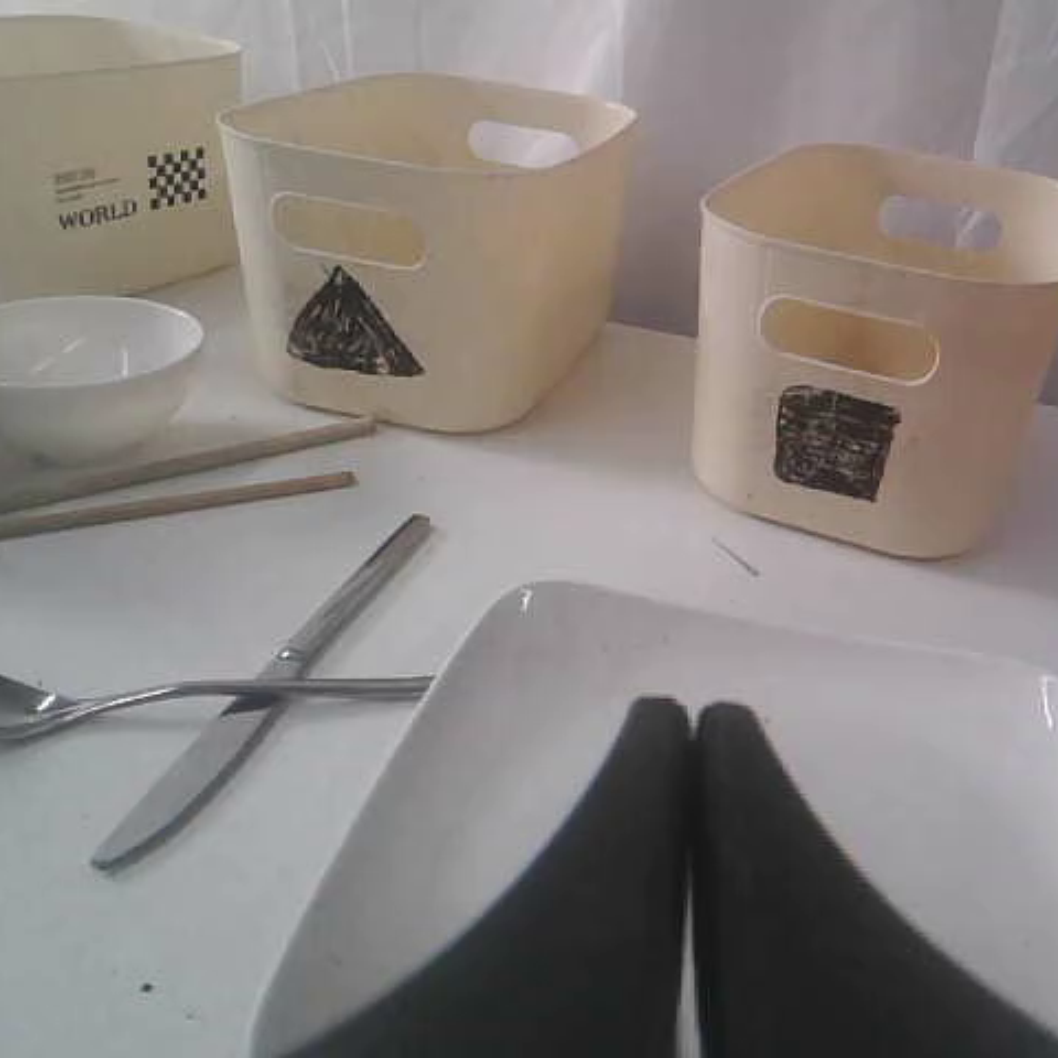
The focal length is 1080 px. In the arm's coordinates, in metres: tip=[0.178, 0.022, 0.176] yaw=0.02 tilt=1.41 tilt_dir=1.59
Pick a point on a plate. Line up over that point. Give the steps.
Plate: pixel (915, 761)
Going straight down, the gripper lands: below the image
Error right in the image: about 0.094 m
Error up in the image: about 0.199 m
Image right, in the arm's axes = (cos(yaw), sin(yaw)) = (cos(0.02), sin(0.02)) = (1.000, 0.020)
Image up, in the arm's axes = (-sin(yaw), cos(yaw)) = (-0.020, 1.000)
Move = error right * image right + error up * image up = 0.094 * (1.000, 0.020) + 0.199 * (-0.020, 1.000) = (0.090, 0.201) m
Target = tip + move = (0.178, 0.022) + (0.090, 0.201) = (0.268, 0.223) m
Distance to move = sqrt(0.090^2 + 0.201^2) = 0.220 m
Already lined up (within 0.02 m)? 0.220 >= 0.02, so no
